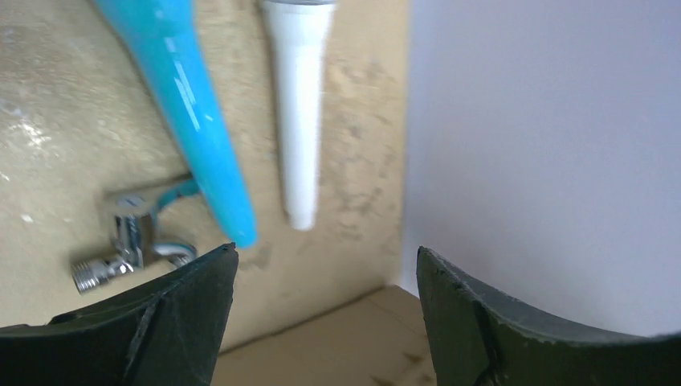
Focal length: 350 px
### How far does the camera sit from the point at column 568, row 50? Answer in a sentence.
Relative to the camera, the point at column 568, row 50 sits at a depth of 12.3 inches.

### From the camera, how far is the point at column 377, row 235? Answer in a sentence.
The camera depth at the point at column 377, row 235 is 20.8 inches.

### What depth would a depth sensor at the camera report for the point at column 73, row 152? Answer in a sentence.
From the lens, the point at column 73, row 152 is about 7.7 inches away.

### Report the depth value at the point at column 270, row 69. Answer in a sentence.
The z-distance from the camera to the point at column 270, row 69 is 10.7 inches.

